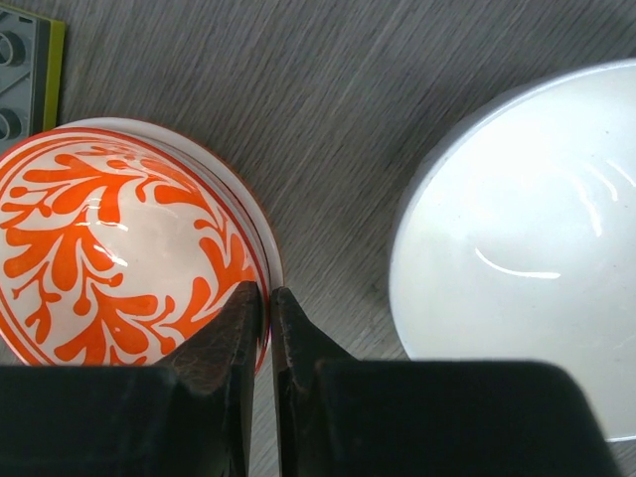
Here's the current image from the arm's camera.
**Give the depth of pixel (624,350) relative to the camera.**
0.157 m

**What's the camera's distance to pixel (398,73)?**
0.177 m

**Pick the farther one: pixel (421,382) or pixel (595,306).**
pixel (595,306)

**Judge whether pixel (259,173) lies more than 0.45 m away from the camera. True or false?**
false

